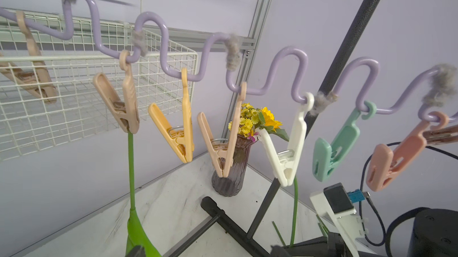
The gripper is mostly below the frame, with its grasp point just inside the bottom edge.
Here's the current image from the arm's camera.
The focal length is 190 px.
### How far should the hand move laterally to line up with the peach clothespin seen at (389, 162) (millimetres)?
Seen from the wrist camera, the peach clothespin seen at (389, 162) is offset from the fingertips by 168 mm to the right.

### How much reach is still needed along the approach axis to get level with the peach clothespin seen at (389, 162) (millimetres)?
Only counting the approach direction, the peach clothespin seen at (389, 162) is forward of the fingertip plane by 91 mm.

